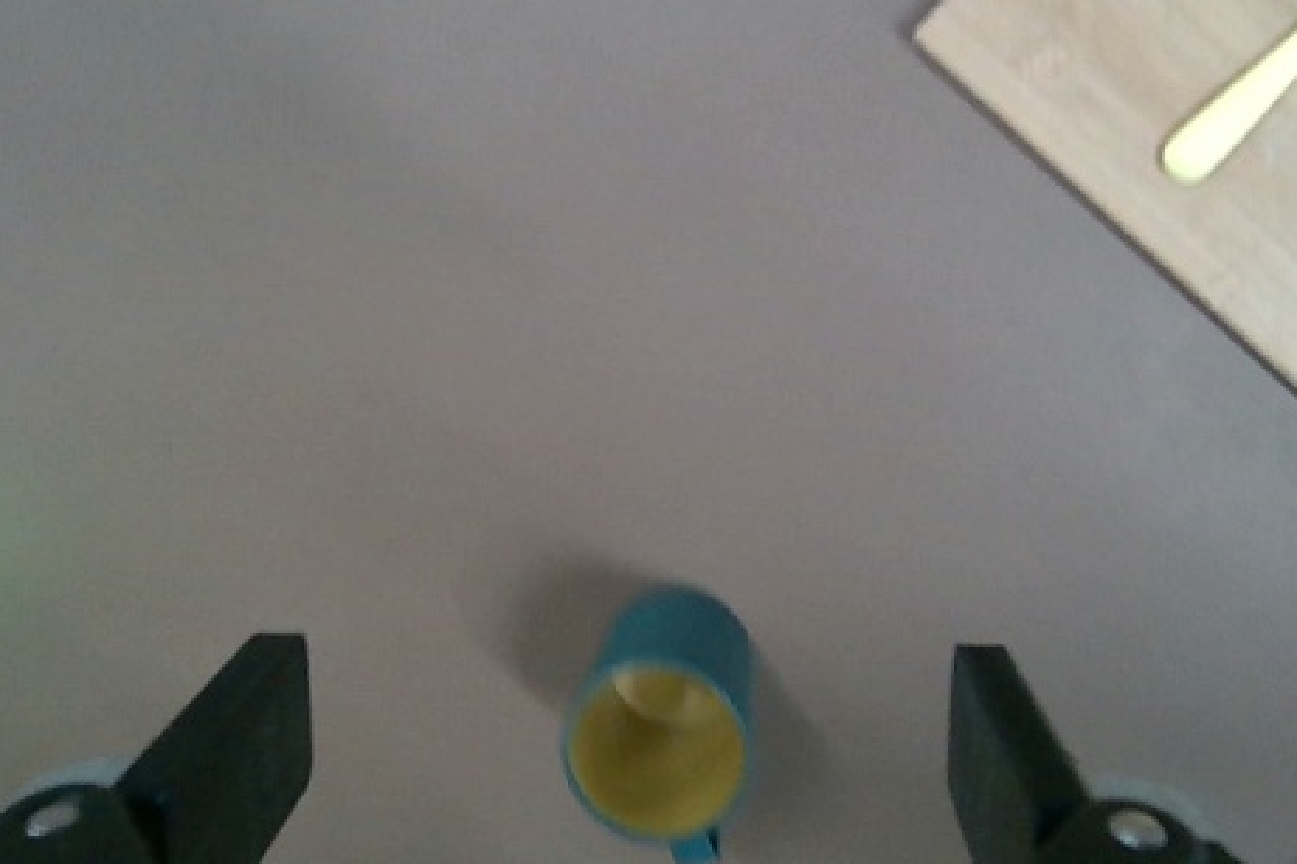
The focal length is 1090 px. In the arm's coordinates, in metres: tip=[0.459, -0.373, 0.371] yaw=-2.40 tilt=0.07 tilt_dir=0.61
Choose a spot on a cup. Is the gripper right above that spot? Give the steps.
Cup: pixel (662, 713)
Where the gripper would land: (734, 355)
Gap right in the picture ≈ -0.041 m
Gap up in the picture ≈ -0.182 m
Picture right, in the arm's axes = (cos(yaw), sin(yaw)) = (cos(-2.40), sin(-2.40)) = (-0.737, -0.675)
Picture up, in the arm's axes = (-sin(yaw), cos(yaw)) = (0.675, -0.737)
Move = gap right × picture right + gap up × picture up = -0.041 × (-0.737, -0.675) + (-0.182) × (0.675, -0.737) = (-0.093, 0.162) m
Goal = tip + move = (0.459, -0.373) + (-0.093, 0.162) = (0.366, -0.211) m
Length of the move = √((-0.093)² + 0.162²) = 0.187 m
Lined up (within 0.02 m)? 0.187 ≥ 0.02, so no
